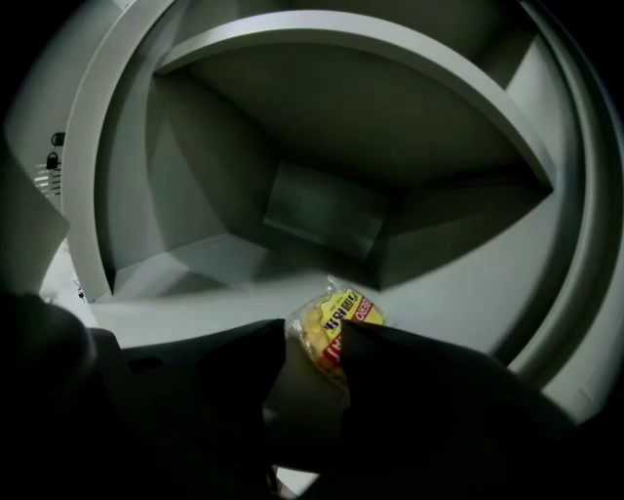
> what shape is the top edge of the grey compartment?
it looks curved, like a wide arch.
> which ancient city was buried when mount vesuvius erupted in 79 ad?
pompeii
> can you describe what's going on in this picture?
a dark two-fingered gripper is around a small packet in clear wrapping with a yellow and red label. behind it is a deep grey compartment or bin that looks empty, with dim lighting and a fisheye view that darkens at the corners.
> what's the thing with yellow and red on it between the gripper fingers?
a small packaged snack
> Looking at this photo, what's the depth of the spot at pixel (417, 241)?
7.6 in.
